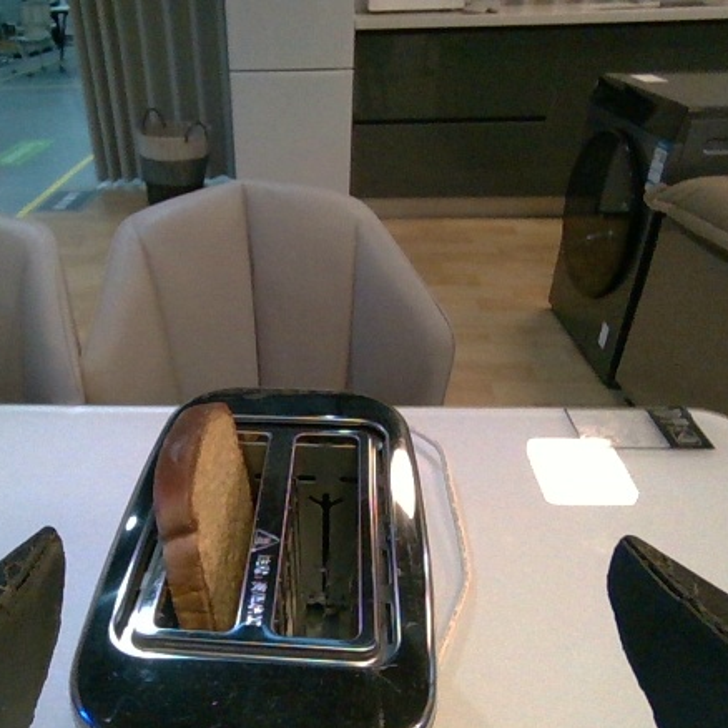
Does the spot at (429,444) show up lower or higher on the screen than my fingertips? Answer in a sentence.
The spot at (429,444) is higher in the picture.
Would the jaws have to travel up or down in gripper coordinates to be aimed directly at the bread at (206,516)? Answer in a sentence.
In the tool frame, pointing straight at the bread at (206,516) requires the gripper to move down.
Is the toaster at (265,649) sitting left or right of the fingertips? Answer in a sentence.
With respect to the fingers, the toaster at (265,649) is located on the left.
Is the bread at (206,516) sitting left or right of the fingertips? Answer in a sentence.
With respect to the fingers, the bread at (206,516) is located on the left.
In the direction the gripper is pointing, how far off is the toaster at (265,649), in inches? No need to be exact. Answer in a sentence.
The forward offset of the toaster at (265,649) from the gripper's fingertips along the approach axis is 4 inches.
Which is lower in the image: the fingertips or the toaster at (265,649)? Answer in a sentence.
In the image, the toaster at (265,649) appears lower than the fingertips.
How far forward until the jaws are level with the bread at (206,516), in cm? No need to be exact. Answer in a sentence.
Projected onto the approach axis, the distance from the fingertips to the bread at (206,516) comes to 16 centimeters.
